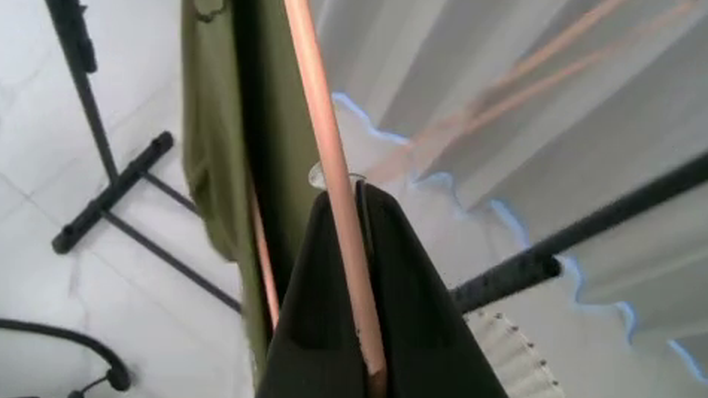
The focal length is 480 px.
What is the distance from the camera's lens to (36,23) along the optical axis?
1.301 meters

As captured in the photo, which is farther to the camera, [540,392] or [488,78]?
[488,78]

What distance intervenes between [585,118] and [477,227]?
48.2 cm

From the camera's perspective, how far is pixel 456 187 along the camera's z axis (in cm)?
142.5

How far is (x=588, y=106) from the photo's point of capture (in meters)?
1.020

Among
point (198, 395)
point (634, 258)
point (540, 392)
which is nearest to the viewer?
point (540, 392)

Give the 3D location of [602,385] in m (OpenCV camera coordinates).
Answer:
(0.678, 0.512, 1.365)

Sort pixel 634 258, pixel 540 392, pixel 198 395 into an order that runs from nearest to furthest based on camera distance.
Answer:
pixel 540 392
pixel 198 395
pixel 634 258

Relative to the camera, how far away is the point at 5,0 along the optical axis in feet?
4.266

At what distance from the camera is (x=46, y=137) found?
117.4 centimetres

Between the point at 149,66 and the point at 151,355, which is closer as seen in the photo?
the point at 151,355

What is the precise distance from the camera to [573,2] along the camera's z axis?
0.909 m

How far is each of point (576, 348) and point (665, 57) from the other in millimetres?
829

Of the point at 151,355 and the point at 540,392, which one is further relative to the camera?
the point at 151,355

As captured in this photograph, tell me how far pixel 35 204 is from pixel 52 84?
14.14 inches

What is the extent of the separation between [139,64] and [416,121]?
0.810 metres

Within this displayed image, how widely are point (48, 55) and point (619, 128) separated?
1441 mm

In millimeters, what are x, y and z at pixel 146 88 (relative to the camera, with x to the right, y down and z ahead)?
(-585, -311, 1316)

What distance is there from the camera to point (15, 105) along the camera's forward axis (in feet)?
3.890

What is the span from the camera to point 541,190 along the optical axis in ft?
4.324

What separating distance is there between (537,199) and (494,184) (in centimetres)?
14.9

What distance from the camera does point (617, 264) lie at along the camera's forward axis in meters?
1.335

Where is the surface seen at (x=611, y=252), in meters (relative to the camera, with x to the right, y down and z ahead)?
(0.682, 0.145, 1.341)
